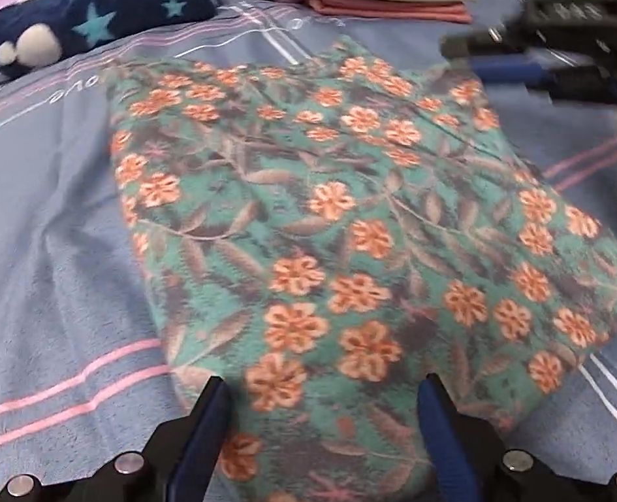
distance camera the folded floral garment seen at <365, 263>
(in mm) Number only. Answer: 157
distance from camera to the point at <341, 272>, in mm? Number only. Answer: 153
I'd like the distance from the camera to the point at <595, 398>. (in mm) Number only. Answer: 143
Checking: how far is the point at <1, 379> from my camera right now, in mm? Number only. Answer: 132
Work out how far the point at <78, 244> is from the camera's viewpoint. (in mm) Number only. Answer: 180
